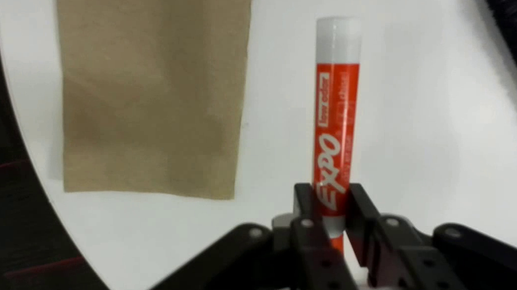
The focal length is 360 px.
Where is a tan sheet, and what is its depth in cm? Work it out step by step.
Location: (154, 97)
Opposite edges: (62, 94), (243, 94)
Span in pixels = 243 − 62 = 181 px
Real span ≈ 10.8 cm
Distance = focal length × real span / span in pixels = 360 × 10.8 / 181 = 21.5 cm
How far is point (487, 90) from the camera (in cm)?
22.7
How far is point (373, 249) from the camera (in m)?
0.13
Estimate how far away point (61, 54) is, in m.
0.21
